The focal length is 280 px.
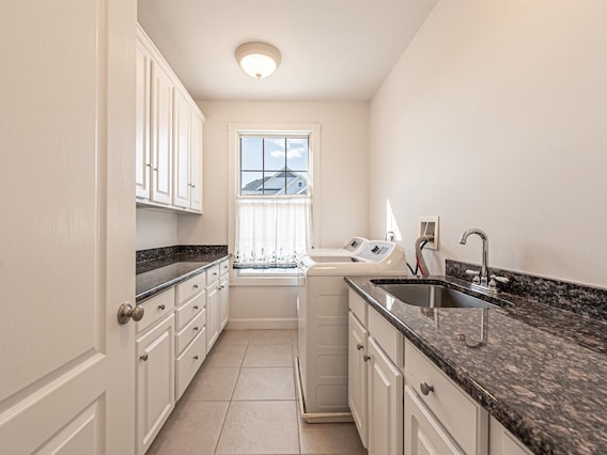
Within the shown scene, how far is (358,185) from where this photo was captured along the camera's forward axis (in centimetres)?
323

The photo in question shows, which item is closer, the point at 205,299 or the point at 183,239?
the point at 205,299

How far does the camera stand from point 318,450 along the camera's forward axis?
1456mm

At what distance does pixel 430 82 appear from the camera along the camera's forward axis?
6.28 ft

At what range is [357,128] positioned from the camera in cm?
322

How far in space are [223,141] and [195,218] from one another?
0.92m

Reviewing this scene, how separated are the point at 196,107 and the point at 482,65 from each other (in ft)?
7.69

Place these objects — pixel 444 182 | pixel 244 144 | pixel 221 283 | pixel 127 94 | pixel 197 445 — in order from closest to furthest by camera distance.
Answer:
pixel 127 94, pixel 197 445, pixel 444 182, pixel 221 283, pixel 244 144

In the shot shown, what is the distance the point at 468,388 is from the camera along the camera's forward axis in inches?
21.3

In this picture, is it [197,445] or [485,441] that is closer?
[485,441]

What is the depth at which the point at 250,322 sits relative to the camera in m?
3.10

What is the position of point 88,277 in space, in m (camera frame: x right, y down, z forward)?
(-0.51, 0.12, 0.64)

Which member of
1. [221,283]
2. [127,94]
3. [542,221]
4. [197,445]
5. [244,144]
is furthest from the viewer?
[244,144]

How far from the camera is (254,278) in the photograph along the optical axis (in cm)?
313

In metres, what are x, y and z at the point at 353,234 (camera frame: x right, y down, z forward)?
(0.55, 0.08, 3.21)

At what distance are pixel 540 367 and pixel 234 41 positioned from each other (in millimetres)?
2491

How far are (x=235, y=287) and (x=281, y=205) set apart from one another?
1058 millimetres

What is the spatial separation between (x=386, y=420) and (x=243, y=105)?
3.08m

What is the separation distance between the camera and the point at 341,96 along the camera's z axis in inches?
121

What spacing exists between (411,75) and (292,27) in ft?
3.14

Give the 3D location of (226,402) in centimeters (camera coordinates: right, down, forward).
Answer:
(-51, 114, 182)

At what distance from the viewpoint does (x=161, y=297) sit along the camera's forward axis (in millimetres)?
1407

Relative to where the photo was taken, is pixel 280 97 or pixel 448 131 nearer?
pixel 448 131
